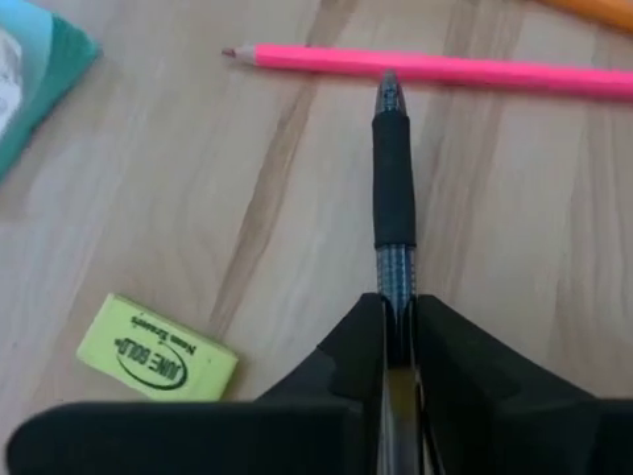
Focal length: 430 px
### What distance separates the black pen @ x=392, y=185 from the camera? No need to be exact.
4 in

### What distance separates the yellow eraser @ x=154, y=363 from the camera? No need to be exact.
5 in

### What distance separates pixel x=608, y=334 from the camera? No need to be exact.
4 in

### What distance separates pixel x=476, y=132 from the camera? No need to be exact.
5 in

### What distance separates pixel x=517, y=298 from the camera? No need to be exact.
4 in

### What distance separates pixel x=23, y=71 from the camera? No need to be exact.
6 in

